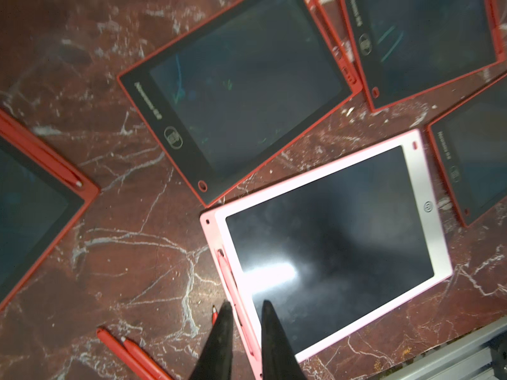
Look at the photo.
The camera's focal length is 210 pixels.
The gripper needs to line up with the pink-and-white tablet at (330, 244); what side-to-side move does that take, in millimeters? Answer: right: 97
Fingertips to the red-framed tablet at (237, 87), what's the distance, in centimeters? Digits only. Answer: 19.4
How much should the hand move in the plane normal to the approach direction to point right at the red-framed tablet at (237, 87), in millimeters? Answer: left: 9 / up: 76
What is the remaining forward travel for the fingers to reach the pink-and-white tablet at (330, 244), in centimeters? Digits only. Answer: 13.0
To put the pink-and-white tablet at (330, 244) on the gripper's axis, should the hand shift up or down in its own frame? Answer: down
